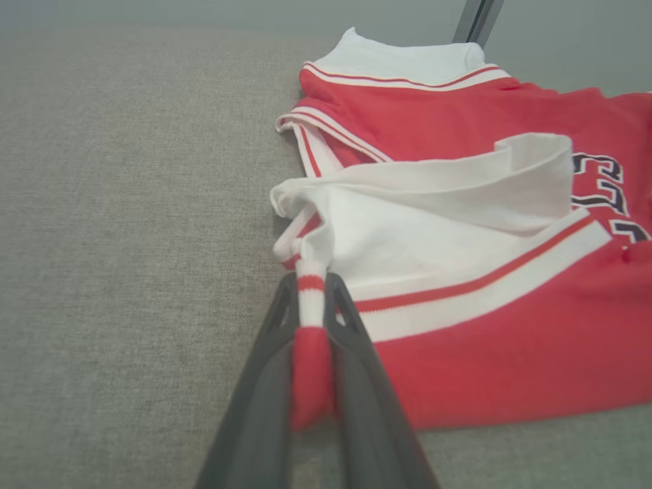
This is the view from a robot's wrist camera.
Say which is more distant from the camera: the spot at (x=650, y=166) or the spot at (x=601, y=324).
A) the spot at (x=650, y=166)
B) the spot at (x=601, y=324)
A
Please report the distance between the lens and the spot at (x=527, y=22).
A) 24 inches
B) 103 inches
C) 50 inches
A
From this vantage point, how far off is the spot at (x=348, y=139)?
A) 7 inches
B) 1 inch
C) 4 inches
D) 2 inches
A
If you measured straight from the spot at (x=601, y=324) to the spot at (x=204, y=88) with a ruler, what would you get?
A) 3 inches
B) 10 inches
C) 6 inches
B
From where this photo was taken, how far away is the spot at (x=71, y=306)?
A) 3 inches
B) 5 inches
B
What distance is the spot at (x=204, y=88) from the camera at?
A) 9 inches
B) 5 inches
A
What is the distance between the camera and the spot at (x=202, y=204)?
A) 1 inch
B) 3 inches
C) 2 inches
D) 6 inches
D
